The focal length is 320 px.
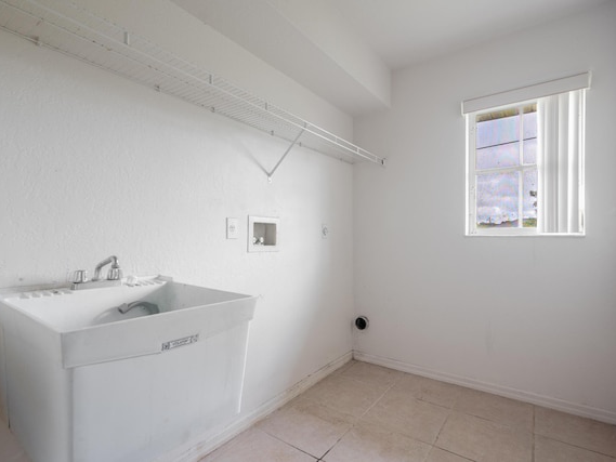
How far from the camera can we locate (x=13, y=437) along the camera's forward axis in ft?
3.27

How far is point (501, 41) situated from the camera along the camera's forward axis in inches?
86.0

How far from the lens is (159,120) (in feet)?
4.91

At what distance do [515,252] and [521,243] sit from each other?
2.7 inches

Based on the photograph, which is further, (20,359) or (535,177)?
(535,177)

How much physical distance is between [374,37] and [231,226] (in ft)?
5.41

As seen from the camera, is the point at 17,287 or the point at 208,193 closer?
the point at 17,287

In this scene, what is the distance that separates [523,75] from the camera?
211cm

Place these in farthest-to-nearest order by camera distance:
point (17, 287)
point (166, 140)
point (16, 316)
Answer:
point (166, 140) > point (17, 287) > point (16, 316)

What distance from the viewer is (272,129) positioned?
198 centimetres

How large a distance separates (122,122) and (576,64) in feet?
8.42

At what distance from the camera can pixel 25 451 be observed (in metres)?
0.94

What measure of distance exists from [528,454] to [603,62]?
225 cm

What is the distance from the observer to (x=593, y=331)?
1.88 meters

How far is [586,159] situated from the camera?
190 centimetres

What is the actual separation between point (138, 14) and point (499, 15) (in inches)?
81.2

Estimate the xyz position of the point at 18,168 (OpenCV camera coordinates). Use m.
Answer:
(-0.96, -0.21, 1.10)

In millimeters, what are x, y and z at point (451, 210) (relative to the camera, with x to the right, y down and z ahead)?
(1083, -154, 2372)

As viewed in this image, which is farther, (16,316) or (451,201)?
(451,201)

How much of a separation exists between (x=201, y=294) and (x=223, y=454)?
0.93m

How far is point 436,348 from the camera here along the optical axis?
2.44 meters

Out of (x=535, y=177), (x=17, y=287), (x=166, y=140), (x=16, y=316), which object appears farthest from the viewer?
(x=535, y=177)

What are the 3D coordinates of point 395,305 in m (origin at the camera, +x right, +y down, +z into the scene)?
(0.73, 0.62, 2.64)
